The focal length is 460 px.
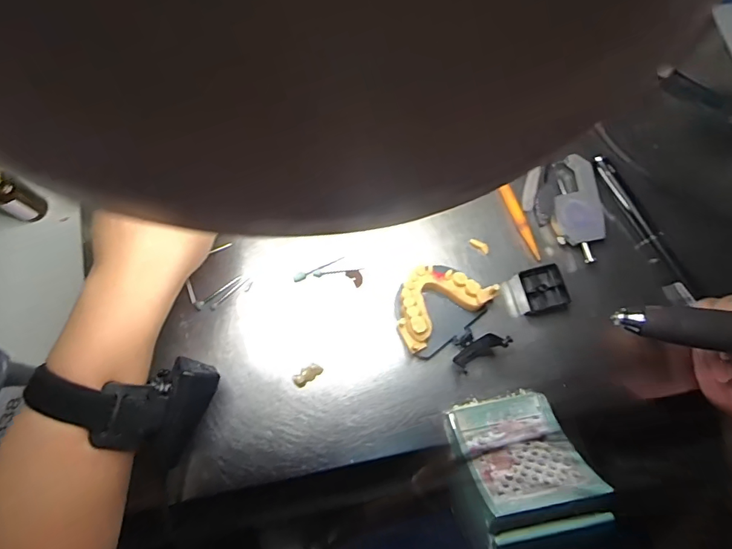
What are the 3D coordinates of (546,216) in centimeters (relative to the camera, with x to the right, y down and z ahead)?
(15.2, -4.9, 39.5)

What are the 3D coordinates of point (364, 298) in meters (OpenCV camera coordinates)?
(-0.002, 0.019, 0.372)

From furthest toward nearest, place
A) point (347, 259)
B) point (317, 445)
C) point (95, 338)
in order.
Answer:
point (347, 259) → point (317, 445) → point (95, 338)

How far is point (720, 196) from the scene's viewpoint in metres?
0.417

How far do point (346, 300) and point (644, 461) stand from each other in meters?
0.335

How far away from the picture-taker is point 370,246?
384 millimetres

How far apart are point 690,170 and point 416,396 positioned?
0.318 metres

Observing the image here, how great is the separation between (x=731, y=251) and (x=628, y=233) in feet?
0.248

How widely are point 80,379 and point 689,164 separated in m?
0.505

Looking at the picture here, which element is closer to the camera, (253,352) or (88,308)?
(88,308)

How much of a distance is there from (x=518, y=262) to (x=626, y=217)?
101 mm

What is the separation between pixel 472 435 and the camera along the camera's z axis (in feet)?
1.120

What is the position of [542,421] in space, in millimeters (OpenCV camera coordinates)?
(129, 108, 344)

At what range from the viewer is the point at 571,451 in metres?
0.317

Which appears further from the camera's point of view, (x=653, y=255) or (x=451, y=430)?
(x=653, y=255)

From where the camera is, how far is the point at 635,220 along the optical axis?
0.395m

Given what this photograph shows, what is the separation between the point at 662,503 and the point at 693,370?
155mm

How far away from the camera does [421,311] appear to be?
344 mm

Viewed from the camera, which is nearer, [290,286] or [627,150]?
[290,286]

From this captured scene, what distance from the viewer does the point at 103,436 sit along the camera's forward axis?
0.248 m

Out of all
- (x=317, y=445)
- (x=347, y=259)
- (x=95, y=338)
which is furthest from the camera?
(x=347, y=259)

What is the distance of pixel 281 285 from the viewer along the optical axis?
37.0 cm

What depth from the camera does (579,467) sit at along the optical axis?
30.3 centimetres
